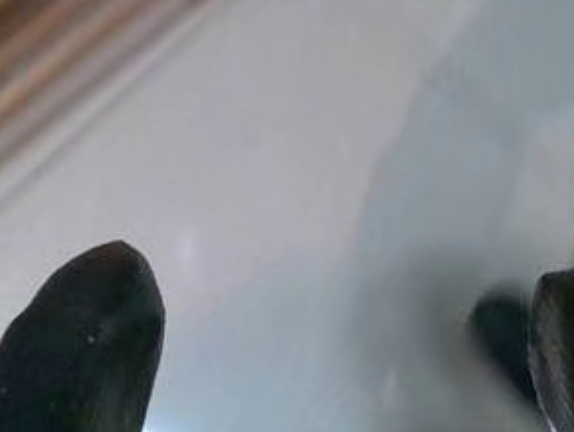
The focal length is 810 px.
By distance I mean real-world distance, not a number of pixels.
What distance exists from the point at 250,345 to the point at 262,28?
29.4cm

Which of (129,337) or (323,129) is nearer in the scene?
(129,337)

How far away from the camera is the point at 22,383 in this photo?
0.224 feet

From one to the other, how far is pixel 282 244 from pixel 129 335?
0.630m

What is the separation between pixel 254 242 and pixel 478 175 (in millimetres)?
223

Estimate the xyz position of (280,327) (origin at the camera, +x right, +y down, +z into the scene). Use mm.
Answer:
(-6, 97, 697)

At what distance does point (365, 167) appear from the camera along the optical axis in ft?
2.424

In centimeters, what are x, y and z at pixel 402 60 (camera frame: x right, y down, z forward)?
(11.2, -15.0, 77.6)

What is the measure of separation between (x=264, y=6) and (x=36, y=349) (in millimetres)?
719

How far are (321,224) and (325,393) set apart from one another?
5.79 inches

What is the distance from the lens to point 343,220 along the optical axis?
2.371 feet

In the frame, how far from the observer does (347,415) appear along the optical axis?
68.0cm

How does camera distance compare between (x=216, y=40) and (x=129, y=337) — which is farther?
(x=216, y=40)

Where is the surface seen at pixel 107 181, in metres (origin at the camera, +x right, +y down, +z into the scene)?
(-0.159, -0.031, 0.714)

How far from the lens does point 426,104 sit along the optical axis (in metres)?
0.769

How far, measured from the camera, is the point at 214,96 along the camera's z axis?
73.6cm

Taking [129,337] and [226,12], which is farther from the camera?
[226,12]

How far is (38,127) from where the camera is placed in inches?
28.33

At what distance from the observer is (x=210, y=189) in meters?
0.719

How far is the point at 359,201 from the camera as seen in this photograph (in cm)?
72.9

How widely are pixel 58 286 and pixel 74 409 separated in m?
0.020
